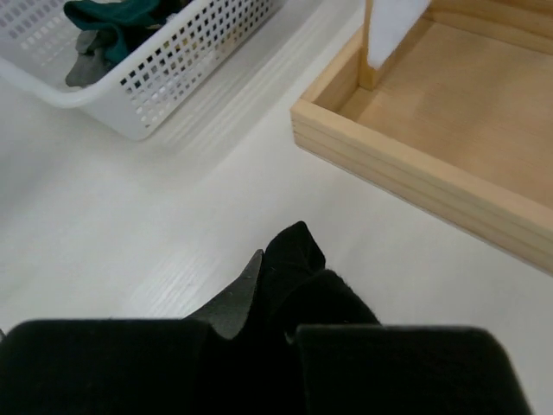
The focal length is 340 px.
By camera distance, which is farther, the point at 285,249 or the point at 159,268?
the point at 159,268

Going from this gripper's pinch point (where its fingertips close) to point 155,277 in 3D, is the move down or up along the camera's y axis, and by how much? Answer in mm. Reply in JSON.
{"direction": "down", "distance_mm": 39}

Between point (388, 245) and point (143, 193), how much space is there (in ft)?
0.776

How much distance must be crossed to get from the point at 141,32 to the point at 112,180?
0.528 feet

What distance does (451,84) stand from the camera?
0.338m

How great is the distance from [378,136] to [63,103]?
247 millimetres

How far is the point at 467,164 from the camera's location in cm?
29.5

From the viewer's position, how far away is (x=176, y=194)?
330 millimetres

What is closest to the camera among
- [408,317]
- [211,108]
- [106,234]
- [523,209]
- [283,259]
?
[283,259]

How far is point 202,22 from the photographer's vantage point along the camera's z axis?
32.1cm

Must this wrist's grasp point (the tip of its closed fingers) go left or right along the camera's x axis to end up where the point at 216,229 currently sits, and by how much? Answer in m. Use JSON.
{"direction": "left", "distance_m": 0.050}

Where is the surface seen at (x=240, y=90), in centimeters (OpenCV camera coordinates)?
(-4.1, -13.6, 38.4)

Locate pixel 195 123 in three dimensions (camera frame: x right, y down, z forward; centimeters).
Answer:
(-8.8, -9.5, 37.0)

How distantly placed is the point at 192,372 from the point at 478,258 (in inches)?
11.16

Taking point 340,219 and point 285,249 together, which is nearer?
point 285,249

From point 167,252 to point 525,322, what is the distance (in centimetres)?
28.5

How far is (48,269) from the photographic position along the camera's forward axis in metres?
0.313

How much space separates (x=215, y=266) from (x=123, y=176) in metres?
0.149

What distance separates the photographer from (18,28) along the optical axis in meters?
0.394

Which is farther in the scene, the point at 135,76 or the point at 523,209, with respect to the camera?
the point at 135,76

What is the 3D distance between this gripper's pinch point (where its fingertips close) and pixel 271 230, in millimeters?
149

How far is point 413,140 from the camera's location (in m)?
0.314

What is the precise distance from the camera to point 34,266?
31.7 centimetres

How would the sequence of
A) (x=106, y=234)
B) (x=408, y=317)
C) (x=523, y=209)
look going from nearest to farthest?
(x=523, y=209)
(x=408, y=317)
(x=106, y=234)

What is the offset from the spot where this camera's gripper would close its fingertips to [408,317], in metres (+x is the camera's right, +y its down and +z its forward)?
(0.101, 0.059, 0.100)

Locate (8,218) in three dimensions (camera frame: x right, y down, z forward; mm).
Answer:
(-279, 8, 348)

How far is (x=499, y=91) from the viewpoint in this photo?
0.325 metres
